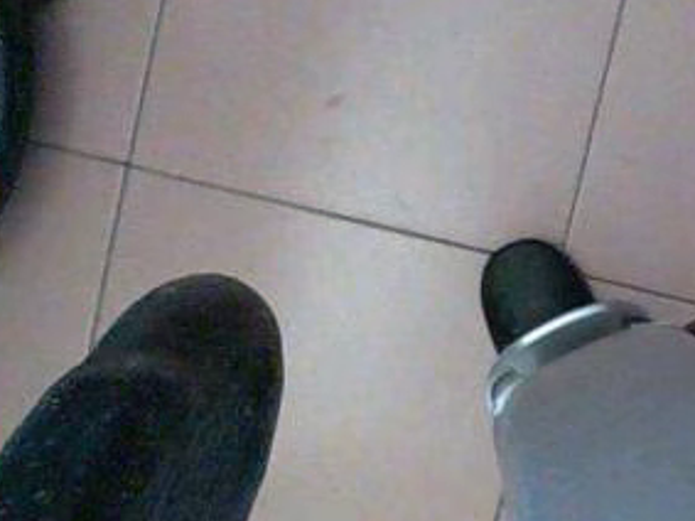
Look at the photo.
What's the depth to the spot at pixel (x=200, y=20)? About 65.2 cm from the camera.
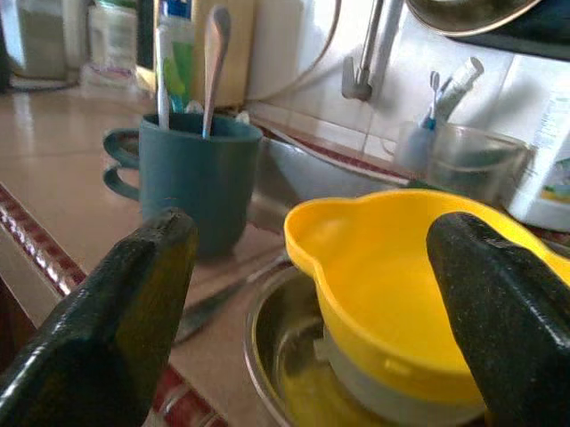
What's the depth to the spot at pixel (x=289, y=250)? About 18.4 cm from the camera.
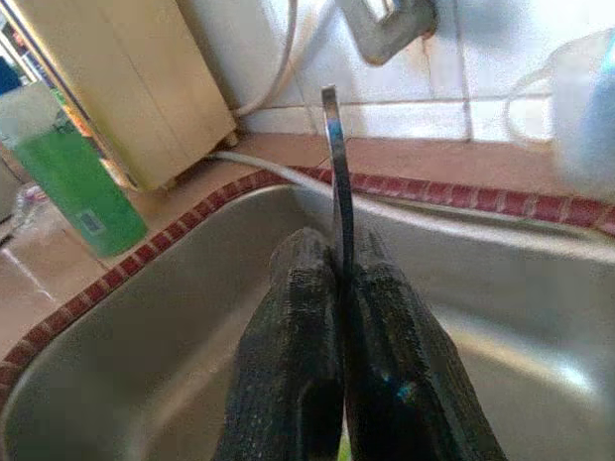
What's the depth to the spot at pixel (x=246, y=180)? About 45.1 cm from the camera.
